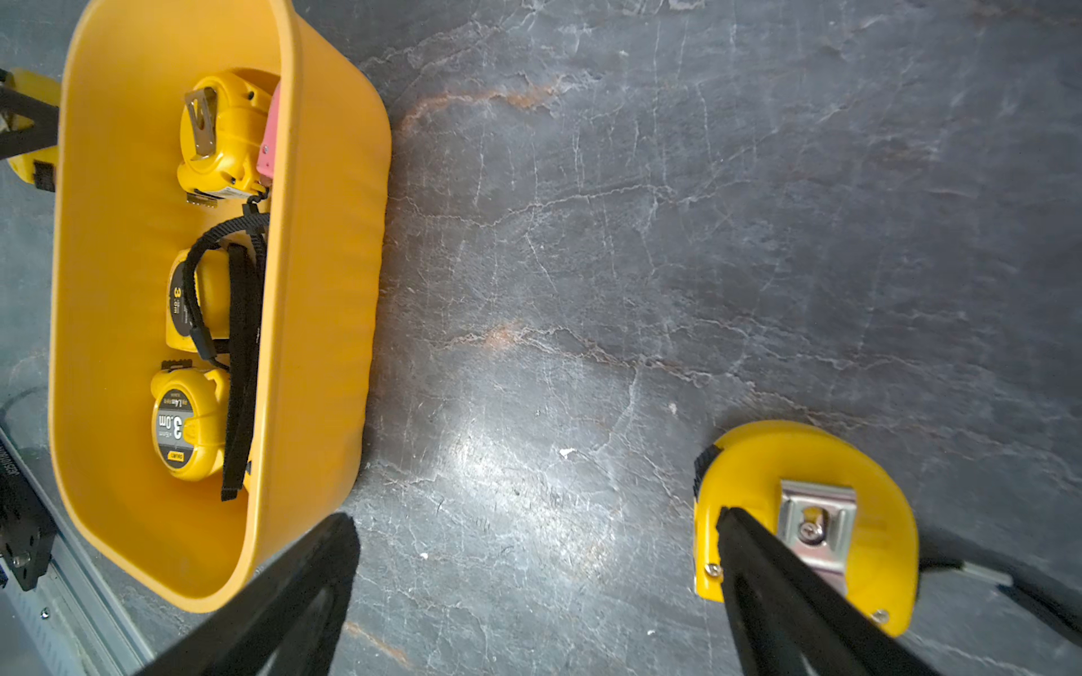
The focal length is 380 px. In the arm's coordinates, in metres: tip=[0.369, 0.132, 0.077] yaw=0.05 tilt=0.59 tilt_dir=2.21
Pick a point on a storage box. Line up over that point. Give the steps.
Storage box: pixel (327, 280)
Going straight down, the gripper lands at: (592, 458)
Gap right in the picture ≈ -0.108 m
Gap up in the picture ≈ 0.070 m
Picture right, in the arm's axes = (cos(yaw), sin(yaw)) = (cos(0.05), sin(0.05)) = (0.999, 0.050)
Picture up, in the arm's axes = (-sin(yaw), cos(yaw)) = (-0.050, 0.999)
Move = gap right · picture right + gap up · picture up = -0.108 · (0.999, 0.050) + 0.070 · (-0.050, 0.999) = (-0.111, 0.065) m
New position = tip + move = (0.369, 0.132) + (-0.111, 0.065) = (0.258, 0.197) m
Length of the move = √((-0.111)² + 0.065²) = 0.129 m
Already lined up (within 0.02 m)? 0.129 ≥ 0.02, so no
